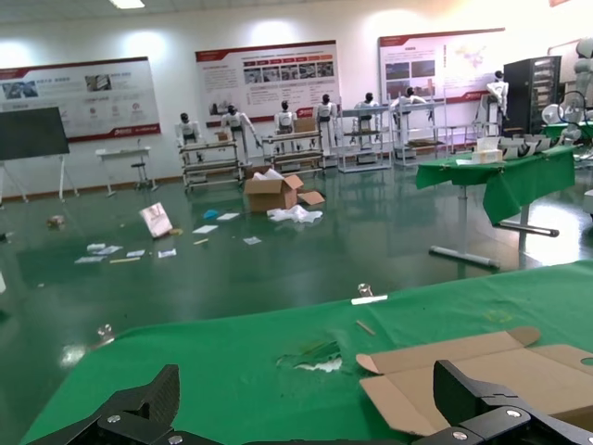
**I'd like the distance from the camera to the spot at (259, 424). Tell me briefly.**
The z-distance from the camera to the spot at (259, 424) is 0.47 m.

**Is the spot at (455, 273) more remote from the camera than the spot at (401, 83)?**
no

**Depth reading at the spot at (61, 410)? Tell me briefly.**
From the viewpoint of this photo, the spot at (61, 410) is 0.53 m away.

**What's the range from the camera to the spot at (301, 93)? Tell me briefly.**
From where the picture was taken, the spot at (301, 93) is about 7.03 m away.

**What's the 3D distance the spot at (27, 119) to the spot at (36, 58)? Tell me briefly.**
Between the spot at (27, 119) and the spot at (36, 58), the distance is 1.13 m.

